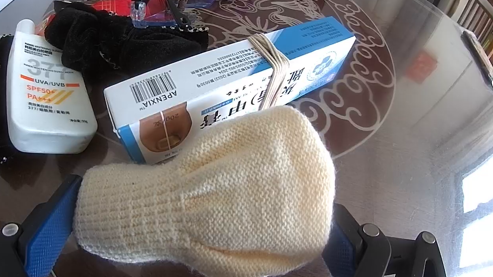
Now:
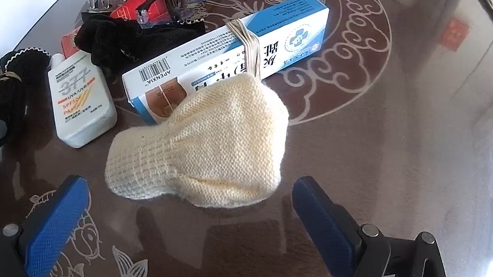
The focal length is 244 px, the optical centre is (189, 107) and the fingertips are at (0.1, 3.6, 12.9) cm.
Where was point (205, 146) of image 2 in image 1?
[239, 209]
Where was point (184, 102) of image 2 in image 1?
[200, 140]
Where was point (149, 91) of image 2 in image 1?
[145, 118]
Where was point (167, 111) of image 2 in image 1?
[162, 145]
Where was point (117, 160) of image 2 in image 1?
[91, 211]
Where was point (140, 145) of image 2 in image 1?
[130, 197]
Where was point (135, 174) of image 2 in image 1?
[123, 237]
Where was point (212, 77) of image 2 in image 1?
[227, 105]
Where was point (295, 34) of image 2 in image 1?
[321, 61]
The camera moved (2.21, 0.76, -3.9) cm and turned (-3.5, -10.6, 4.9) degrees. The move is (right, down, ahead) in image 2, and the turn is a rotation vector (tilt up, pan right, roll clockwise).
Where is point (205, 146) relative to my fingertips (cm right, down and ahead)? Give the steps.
In image 1: (239, 209)
Lens distortion: small
With the camera's turn undone = (239, 209) rotated by (3.5, 10.6, -4.9) degrees = (295, 191)
Parallax in x = 295 − 205 = 90 px
Pixels from centre = 295 − 189 = 106 px
Depth = (focal length × move right − pixels from centre × move ahead) ÷ parallax = (244 × 2.21 − 106 × (-3.9)) ÷ 90 = (539.24 − (-413.4)) ÷ 90 = 952.64 ÷ 90 = 10.6 cm
Right of the camera = (x − centre x) × depth ÷ focal length = (205 − 189) × 10.6 ÷ 244 = 0.7 cm
Down from the camera = (y − centre y) × depth ÷ focal length = (146 − 107) × 10.6 ÷ 244 = 1.7 cm
Offset = (right, down, depth) − fingertips = (0.7, 1.7, 10.6) − (0.1, 3.6, 12.9) = (0.6, -1.9, -2.3) cm
Between the fingers? no
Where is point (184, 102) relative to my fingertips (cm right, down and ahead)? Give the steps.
In image 1: (200, 140)
Lens distortion: small
With the camera's turn undone = (200, 140) rotated by (3.5, 10.6, -4.9) degrees = (248, 123)
Parallax in x = 248 − 184 = 64 px
Pixels from centre = 248 − 189 = 59 px
Depth = (focal length × move right − pixels from centre × move ahead) ÷ parallax = (244 × 2.21 − 59 × (-3.9)) ÷ 64 = (539.24 − (-230.1)) ÷ 64 = 769.34 ÷ 64 = 12.0 cm
Right of the camera = (x − centre x) × depth ÷ focal length = (184 − 189) × 12.0 ÷ 244 = -0.2 cm
Down from the camera = (y − centre y) × depth ÷ focal length = (102 − 107) × 12.0 ÷ 244 = -0.2 cm
Offset = (right, down, depth) − fingertips = (-0.2, -0.2, 12.0) − (0.1, 3.6, 12.9) = (-0.3, -3.8, -0.9) cm
Between the fingers? no
